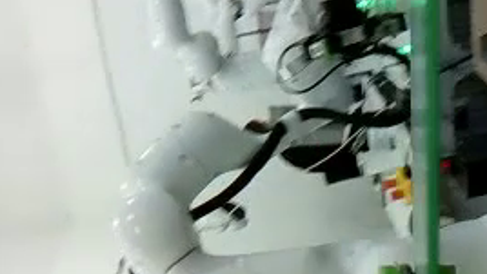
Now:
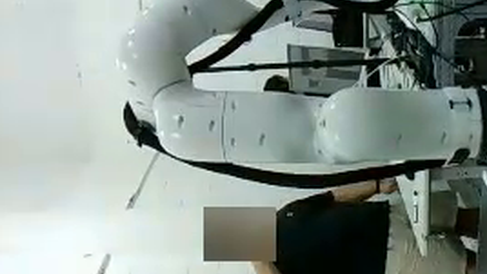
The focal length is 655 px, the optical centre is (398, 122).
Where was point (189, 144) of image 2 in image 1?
out of view
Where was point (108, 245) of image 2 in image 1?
out of view
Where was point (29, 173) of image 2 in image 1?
[14, 247]
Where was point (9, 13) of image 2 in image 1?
out of view
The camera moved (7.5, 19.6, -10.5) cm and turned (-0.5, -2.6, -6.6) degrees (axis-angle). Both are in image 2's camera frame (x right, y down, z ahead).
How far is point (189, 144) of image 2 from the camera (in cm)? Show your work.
Match in image 1: out of view, so can't triangulate
Depth ≈ 94.3 cm
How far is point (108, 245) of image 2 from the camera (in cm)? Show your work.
Match in image 1: out of view, so can't triangulate
Depth ≈ 408.6 cm
